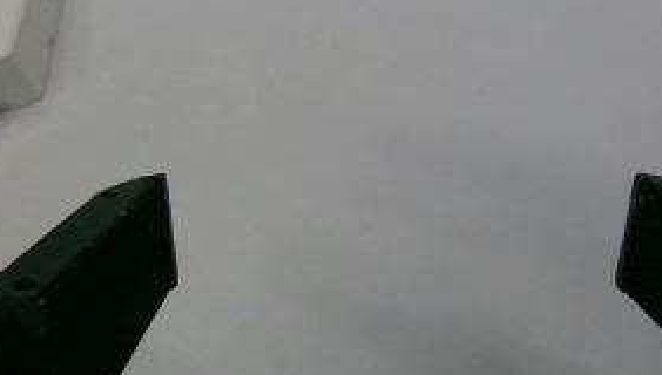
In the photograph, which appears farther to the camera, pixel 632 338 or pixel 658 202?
pixel 632 338

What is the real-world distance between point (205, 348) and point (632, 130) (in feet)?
0.508

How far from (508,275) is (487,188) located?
31 mm

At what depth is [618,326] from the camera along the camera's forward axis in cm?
13.1

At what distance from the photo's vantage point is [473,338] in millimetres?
134

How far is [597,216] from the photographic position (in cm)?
15.2

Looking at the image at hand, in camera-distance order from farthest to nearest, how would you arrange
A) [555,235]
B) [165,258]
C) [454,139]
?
[454,139] → [555,235] → [165,258]

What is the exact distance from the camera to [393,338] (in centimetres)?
13.7

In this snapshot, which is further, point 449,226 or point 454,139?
point 454,139

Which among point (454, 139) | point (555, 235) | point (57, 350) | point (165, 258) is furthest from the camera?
point (454, 139)

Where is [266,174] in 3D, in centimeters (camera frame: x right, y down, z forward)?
(-2.2, -0.5, 17.8)

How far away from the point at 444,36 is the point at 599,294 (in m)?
0.126

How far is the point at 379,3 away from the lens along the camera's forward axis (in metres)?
0.238

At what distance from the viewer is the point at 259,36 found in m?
0.232

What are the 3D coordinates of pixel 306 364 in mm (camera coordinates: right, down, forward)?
(-6, 46, 135)

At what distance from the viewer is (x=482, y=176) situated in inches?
6.56

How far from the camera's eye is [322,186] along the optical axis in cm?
17.2

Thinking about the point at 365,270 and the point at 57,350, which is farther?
the point at 365,270

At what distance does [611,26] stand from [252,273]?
0.587 feet

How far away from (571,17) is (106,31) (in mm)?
217

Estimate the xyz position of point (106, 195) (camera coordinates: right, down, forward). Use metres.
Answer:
(-0.038, 0.001, 0.088)

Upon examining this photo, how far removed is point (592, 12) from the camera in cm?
21.6

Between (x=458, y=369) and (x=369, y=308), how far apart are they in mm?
28
